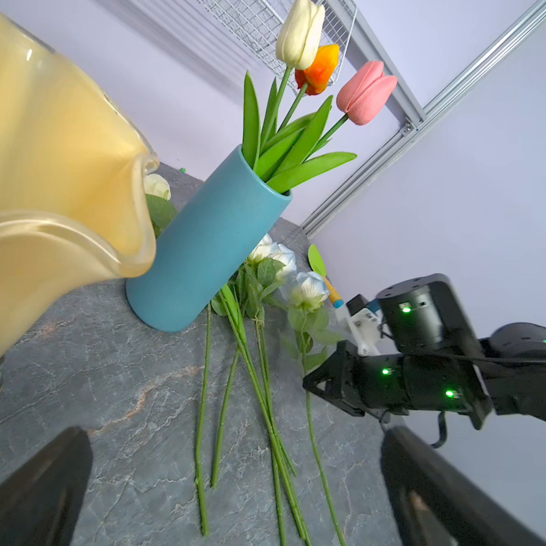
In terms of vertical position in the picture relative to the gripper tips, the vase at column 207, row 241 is further up.
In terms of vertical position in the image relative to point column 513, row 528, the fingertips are further up.
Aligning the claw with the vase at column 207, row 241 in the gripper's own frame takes 0.023 meters left and 0.027 meters down.
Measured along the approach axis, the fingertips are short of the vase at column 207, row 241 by 0.221 meters.
